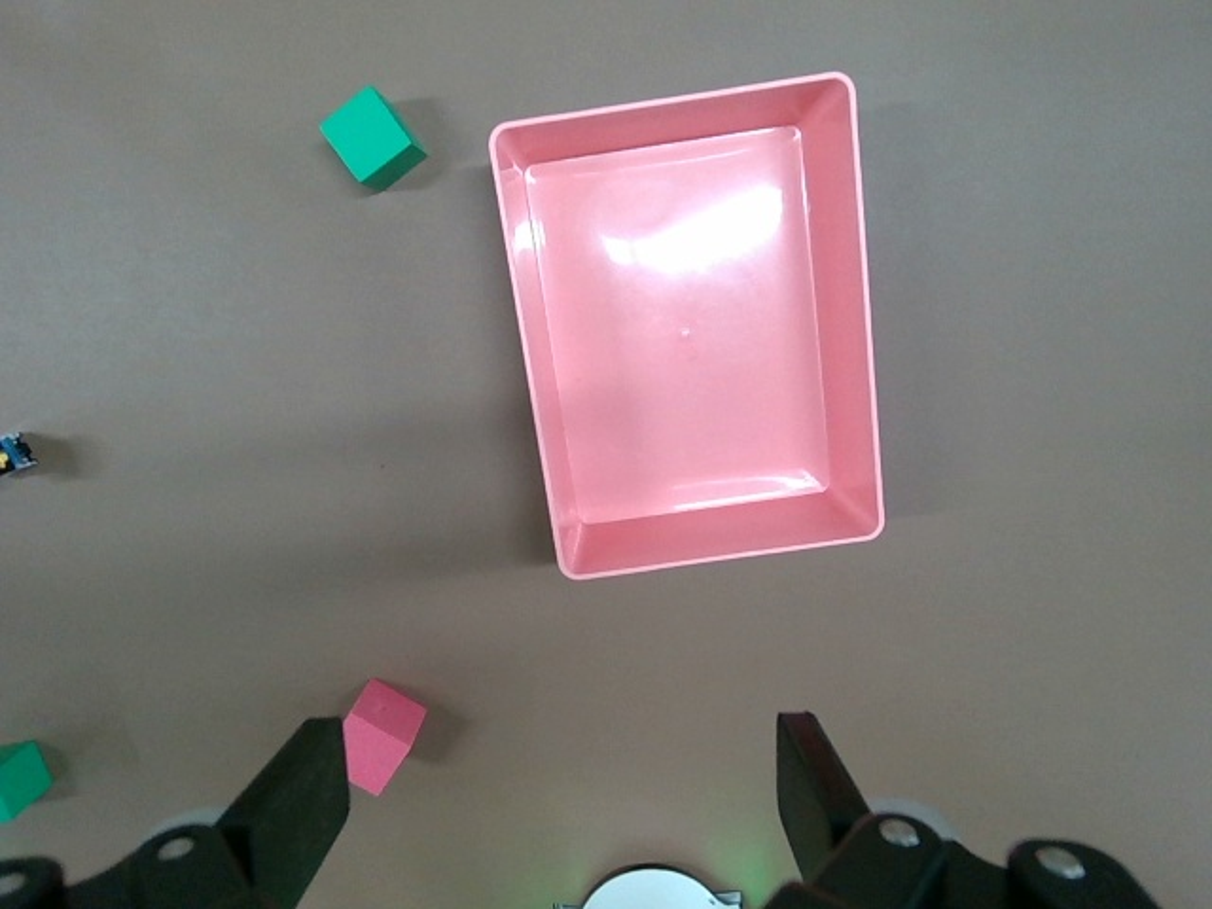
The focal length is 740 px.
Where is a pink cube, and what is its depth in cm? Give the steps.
Pixel: (385, 720)
Endpoints: (345, 719), (406, 756)
Size in the image = sqrt((406 - 345)^2 + (756 - 719)^2) = 71 px
True size: about 6.2 cm
Distance from the camera = focal length * true size / size in the image = 740 * 6.2 / 71 = 64.6 cm
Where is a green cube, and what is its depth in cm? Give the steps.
Pixel: (368, 133)
Endpoints: (344, 161), (400, 119)
Size in the image = sqrt((400 - 344)^2 + (161 - 119)^2) = 70 px
True size: about 5.1 cm
Distance from the camera = focal length * true size / size in the image = 740 * 5.1 / 70 = 53.9 cm
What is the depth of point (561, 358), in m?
0.610
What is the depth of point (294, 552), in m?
0.649
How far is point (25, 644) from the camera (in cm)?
67.3
